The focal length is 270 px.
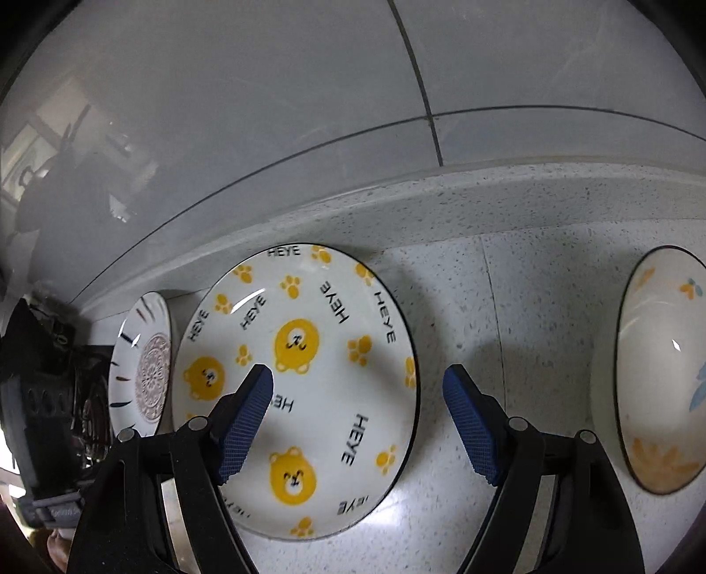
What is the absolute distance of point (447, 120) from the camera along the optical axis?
5.28 inches

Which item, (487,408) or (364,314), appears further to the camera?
(364,314)

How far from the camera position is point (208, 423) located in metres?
0.07

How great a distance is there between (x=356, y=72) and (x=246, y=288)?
0.635ft

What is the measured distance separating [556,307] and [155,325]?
0.43m

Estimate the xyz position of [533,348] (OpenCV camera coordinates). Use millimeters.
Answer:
(109, 31, 138)

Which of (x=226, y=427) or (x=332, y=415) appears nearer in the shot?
(x=226, y=427)

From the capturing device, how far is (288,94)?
12.2 cm

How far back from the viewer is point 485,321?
15.7cm

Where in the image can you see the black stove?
(53, 398)

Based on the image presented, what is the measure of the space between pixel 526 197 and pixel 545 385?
12.5 centimetres

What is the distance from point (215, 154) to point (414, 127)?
0.14 meters

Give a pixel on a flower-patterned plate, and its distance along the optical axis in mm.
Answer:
[141, 367], 274 mm

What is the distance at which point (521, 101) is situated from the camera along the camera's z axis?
108 mm

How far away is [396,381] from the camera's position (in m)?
0.15

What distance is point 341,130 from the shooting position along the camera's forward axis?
14.8 centimetres

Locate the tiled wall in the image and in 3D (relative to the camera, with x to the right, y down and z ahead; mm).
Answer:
(309, 133), at (-29, -107, 150)

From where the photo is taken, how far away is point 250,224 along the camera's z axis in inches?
8.71

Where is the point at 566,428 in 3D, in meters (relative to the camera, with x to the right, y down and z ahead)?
(0.127, 0.078, 0.110)

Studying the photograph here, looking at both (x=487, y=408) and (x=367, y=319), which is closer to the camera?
(x=487, y=408)
